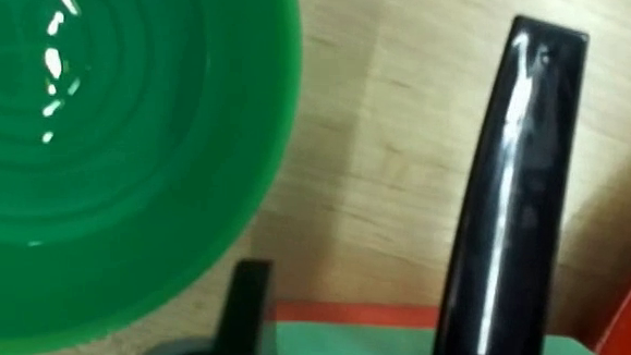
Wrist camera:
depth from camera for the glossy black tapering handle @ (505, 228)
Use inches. 5.8
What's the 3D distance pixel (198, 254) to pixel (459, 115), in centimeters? 9.5
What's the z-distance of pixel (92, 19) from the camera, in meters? 0.193
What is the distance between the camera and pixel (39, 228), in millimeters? 191
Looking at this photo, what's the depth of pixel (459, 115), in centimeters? 22.3
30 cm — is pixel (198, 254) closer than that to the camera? yep
